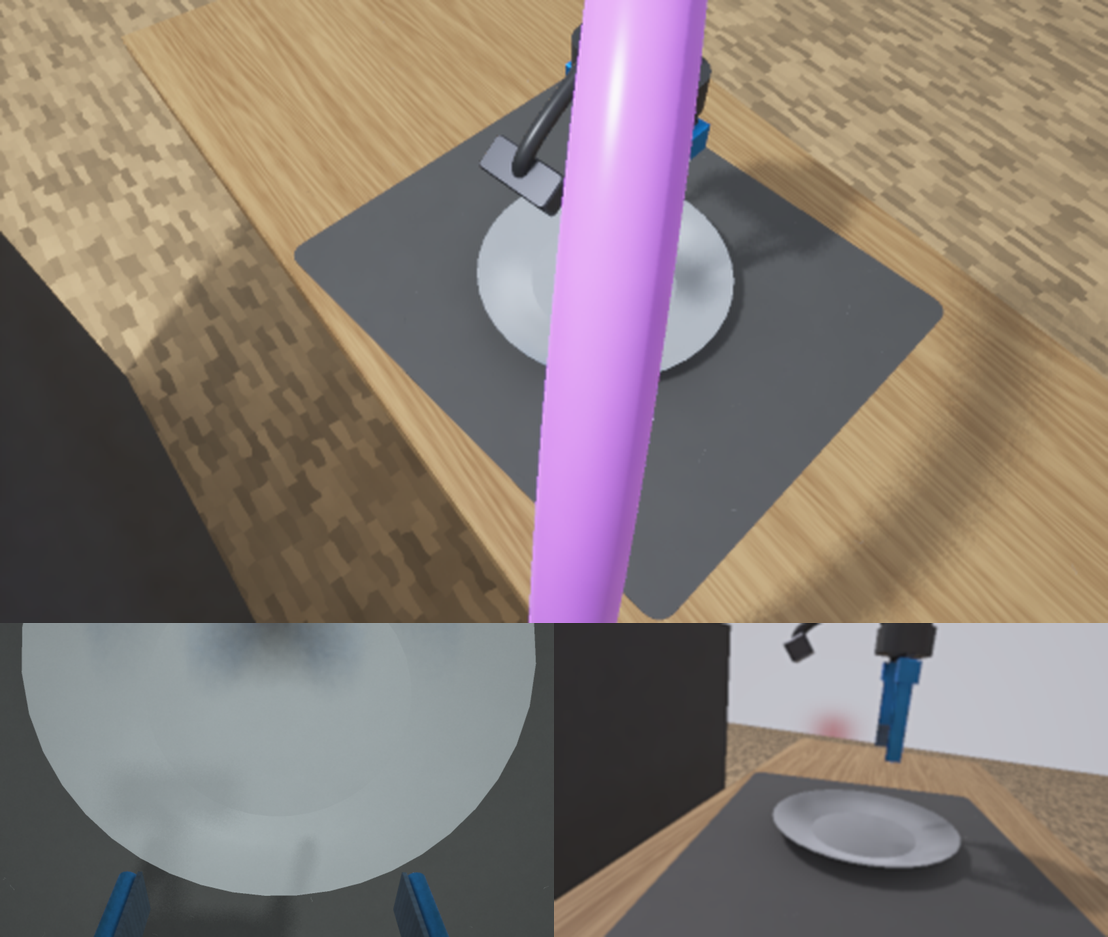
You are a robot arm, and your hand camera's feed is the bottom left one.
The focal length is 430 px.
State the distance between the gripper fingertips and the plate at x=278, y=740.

12 cm

